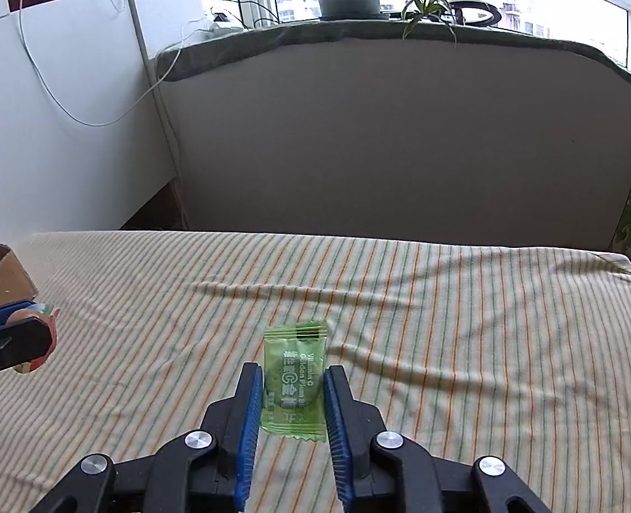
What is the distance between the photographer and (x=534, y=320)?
8.41 inches

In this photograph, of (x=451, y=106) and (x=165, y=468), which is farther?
(x=451, y=106)

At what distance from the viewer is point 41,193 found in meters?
0.45

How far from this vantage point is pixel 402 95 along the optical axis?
571 millimetres

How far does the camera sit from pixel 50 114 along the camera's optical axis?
43.5cm

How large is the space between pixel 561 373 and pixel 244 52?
0.70m

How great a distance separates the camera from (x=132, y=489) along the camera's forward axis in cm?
5.5

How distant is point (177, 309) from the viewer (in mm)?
258

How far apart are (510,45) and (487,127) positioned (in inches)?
6.78

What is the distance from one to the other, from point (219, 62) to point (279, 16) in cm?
81.1

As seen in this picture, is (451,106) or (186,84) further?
(186,84)

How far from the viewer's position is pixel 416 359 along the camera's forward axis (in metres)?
0.20

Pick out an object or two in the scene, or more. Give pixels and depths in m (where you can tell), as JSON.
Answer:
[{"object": "green plum candy packet", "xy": [294, 378], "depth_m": 0.121}, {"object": "snack", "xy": [18, 315]}]

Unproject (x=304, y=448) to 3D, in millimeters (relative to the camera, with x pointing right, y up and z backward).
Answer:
(-5, -104, -166)

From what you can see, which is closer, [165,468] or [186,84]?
[165,468]

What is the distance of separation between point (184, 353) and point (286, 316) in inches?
3.08

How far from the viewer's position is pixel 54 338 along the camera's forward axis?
118 mm

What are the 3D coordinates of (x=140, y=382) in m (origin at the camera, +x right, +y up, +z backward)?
(-0.122, -0.086, -0.205)
